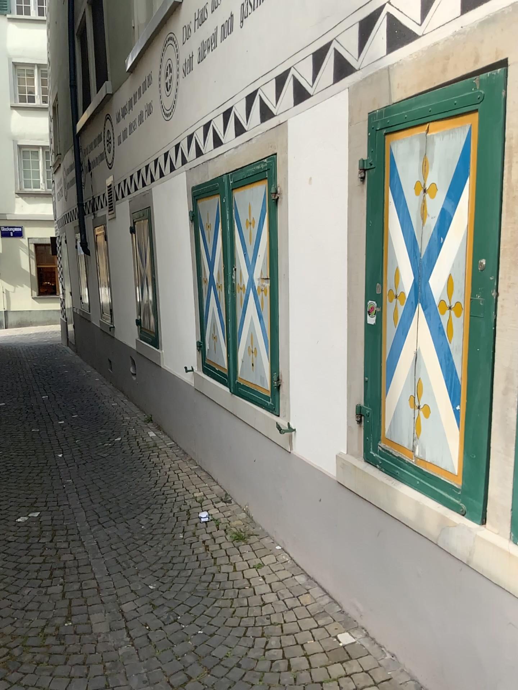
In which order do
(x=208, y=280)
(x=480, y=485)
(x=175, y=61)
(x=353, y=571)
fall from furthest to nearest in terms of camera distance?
(x=175, y=61) → (x=208, y=280) → (x=353, y=571) → (x=480, y=485)

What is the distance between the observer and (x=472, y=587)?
2.03m

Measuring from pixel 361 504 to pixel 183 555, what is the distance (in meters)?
1.29

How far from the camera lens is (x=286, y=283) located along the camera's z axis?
3266 mm

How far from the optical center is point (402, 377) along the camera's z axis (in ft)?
7.72

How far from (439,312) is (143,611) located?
2.08m

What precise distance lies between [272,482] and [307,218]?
1.68m

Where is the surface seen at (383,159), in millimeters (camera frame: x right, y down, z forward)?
(512, -730, 2346)

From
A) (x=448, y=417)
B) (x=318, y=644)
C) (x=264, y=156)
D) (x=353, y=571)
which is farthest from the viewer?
(x=264, y=156)

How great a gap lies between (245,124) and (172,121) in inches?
65.9

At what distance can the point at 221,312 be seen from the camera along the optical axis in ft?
13.8

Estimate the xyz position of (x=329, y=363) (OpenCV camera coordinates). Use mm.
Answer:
(359, 133, 2889)

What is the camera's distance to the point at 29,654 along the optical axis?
2.55m

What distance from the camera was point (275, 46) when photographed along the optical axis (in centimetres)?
312

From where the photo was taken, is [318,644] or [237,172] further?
[237,172]

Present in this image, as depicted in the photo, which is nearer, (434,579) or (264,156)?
(434,579)

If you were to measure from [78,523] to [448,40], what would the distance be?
3526mm

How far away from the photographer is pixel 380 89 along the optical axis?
2.37 meters

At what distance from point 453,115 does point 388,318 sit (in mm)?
825

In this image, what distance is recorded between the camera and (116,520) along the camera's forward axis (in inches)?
154

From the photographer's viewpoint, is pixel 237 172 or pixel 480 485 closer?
pixel 480 485

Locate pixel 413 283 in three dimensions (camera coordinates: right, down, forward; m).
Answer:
(0.60, -0.21, 2.23)

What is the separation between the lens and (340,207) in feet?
8.65
